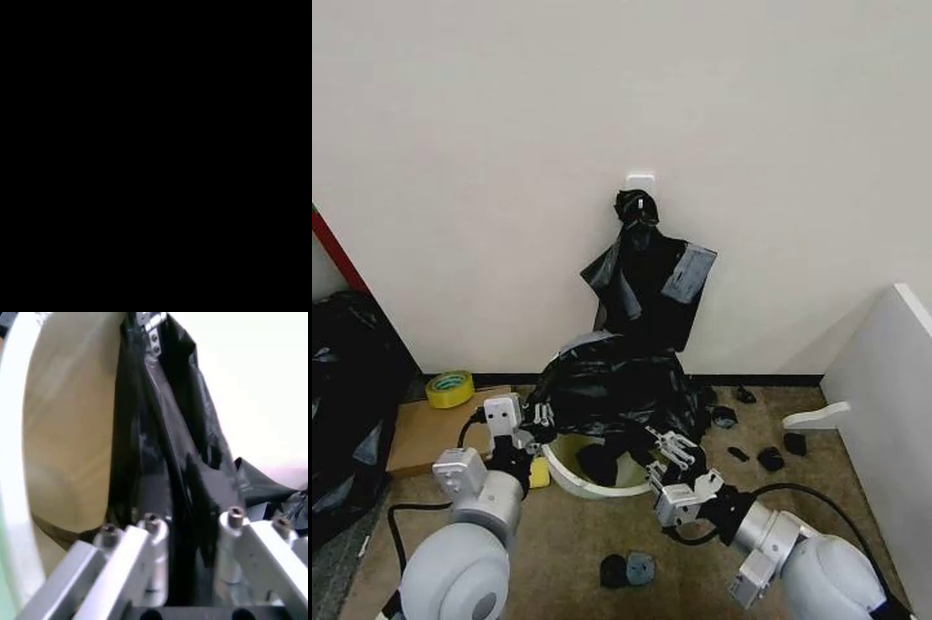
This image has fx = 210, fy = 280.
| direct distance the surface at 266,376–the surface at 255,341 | 8 cm |
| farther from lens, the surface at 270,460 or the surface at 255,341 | the surface at 255,341 |
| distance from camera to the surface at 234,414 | 49 cm |
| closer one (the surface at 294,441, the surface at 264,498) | the surface at 264,498 |
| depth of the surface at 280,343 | 48 cm |
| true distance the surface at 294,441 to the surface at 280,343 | 18 cm |
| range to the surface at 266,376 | 48 cm |
